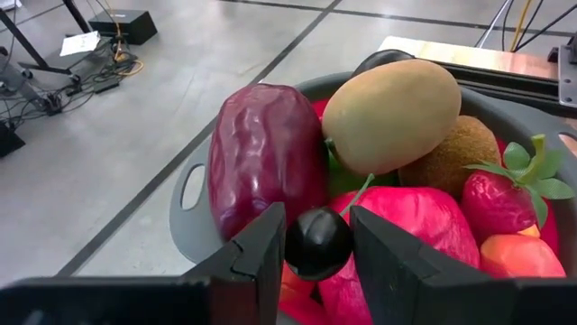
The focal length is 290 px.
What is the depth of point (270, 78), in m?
2.159
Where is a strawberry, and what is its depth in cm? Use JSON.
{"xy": [496, 200], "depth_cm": 12.8}
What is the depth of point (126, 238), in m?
1.434
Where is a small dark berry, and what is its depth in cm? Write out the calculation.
Position in the image: (317, 244)
Edges: (293, 269), (342, 219)
Size in the image = sqrt((342 - 293)^2 + (269 - 219)^2) = 70 px
Real size: about 2.4 cm
Depth = focal length * real size / size in the image = 290 * 2.4 / 70 = 9.9 cm
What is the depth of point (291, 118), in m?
0.140
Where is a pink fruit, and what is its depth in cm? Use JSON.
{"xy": [424, 225], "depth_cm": 11.4}
